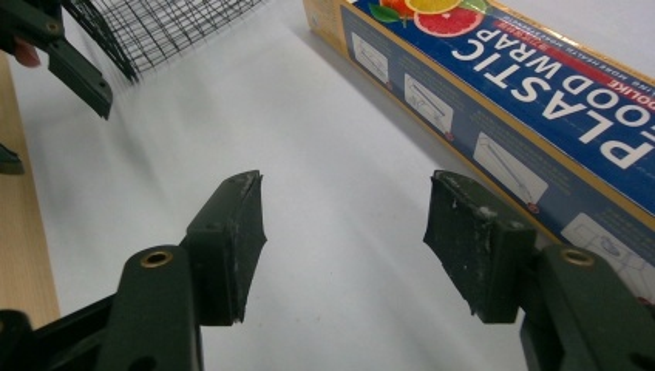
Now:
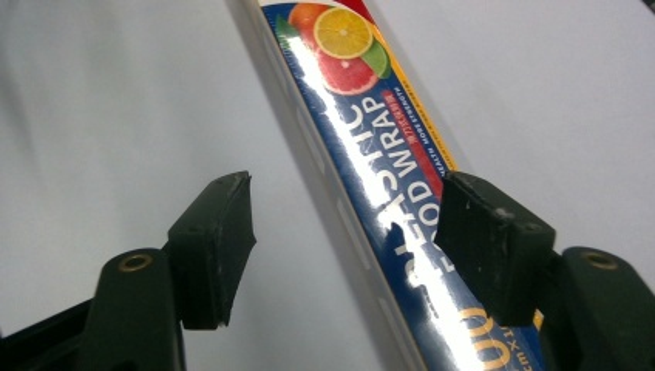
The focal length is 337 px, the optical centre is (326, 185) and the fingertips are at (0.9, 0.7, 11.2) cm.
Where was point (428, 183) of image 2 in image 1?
[583, 74]
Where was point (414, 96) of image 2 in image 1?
[527, 18]
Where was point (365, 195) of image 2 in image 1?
[520, 101]
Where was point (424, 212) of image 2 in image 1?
[594, 98]
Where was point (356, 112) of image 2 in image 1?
[474, 44]
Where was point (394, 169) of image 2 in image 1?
[538, 74]
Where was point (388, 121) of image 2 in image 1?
[511, 41]
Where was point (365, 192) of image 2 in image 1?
[518, 100]
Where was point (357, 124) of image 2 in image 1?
[480, 52]
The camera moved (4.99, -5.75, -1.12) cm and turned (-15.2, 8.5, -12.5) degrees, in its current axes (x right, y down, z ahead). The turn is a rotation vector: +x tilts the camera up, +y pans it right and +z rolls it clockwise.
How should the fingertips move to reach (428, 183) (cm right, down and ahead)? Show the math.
Match in image 1: (583, 74)
Lens distortion: small
With the camera's turn undone = (583, 74) rotated by (15.2, -8.5, 12.5) degrees = (559, 38)
Parallax in y = 38 − 183 = -145 px
Pixels from centre = 38 − 185 = -147 px
Depth = (focal length × move down − pixels from centre × move ahead) / parallax = (337 × (-5.75) − (-147) × (-1.12)) / (-145) = (-1937.75 − 164.64) / (-145) = -2102.39 / (-145) = 14.5 cm
Right of the camera = (x − centre x) × depth / focal length = (428 − 326) × 14.5 / 337 = 4.4 cm
Down from the camera = (y − centre y) × depth / focal length = (183 − 185) × 14.5 / 337 = -0.1 cm
From the fingertips = (right, down, depth) − fingertips = (4.4, -0.1, 14.5) − (0.9, 0.7, 11.2) = (3.5, -0.8, 3.3) cm
If I closed now, would that point be between the fingertips? no
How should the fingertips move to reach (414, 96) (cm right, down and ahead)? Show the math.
Match in image 1: (527, 18)
Lens distortion: small
With the camera's turn undone = (527, 18) rotated by (15.2, -8.5, 12.5) degrees = (533, -40)
Parallax in y = -40 − 96 = -136 px
Pixels from centre = -40 − 185 = -225 px
Depth = (focal length × move down − pixels from centre × move ahead) / parallax = (337 × (-5.75) − (-225) × (-1.12)) / (-136) = (-1937.75 − 252) / (-136) = -2189.75 / (-136) = 16.1 cm
Right of the camera = (x − centre x) × depth / focal length = (414 − 326) × 16.1 / 337 = 4.2 cm
Down from the camera = (y − centre y) × depth / focal length = (96 − 185) × 16.1 / 337 = -4.3 cm
From the fingertips = (right, down, depth) − fingertips = (4.2, -4.3, 16.1) − (0.9, 0.7, 11.2) = (3.3, -5.0, 4.9) cm
If I closed now, would that point be between the fingertips? no
